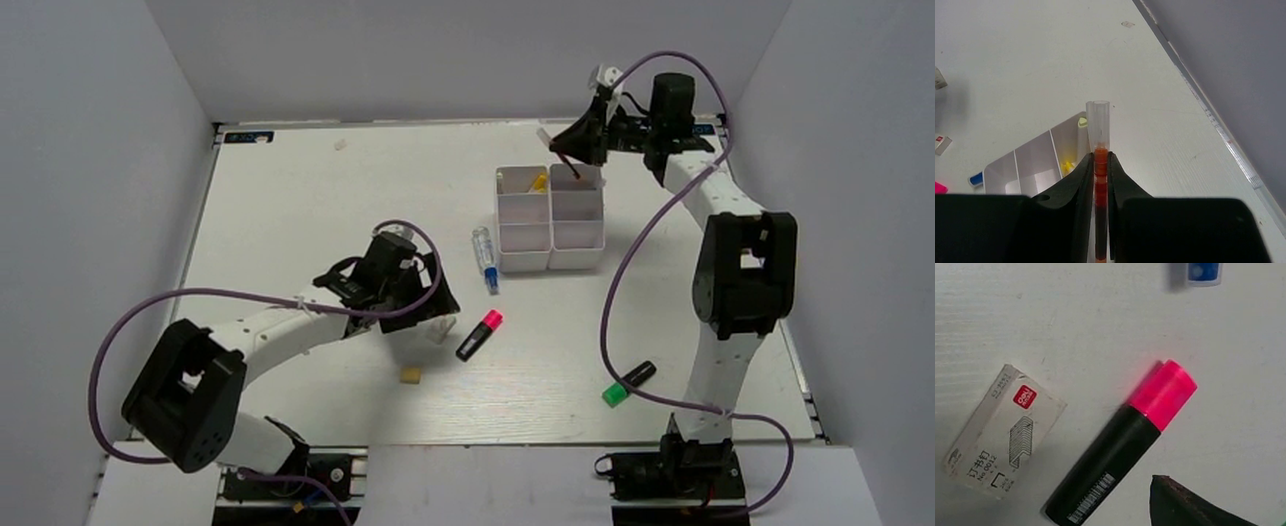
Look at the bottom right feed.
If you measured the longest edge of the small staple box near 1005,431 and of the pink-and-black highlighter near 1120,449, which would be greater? pink-and-black highlighter
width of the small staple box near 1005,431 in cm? 3.2
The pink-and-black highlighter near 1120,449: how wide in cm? 2.5
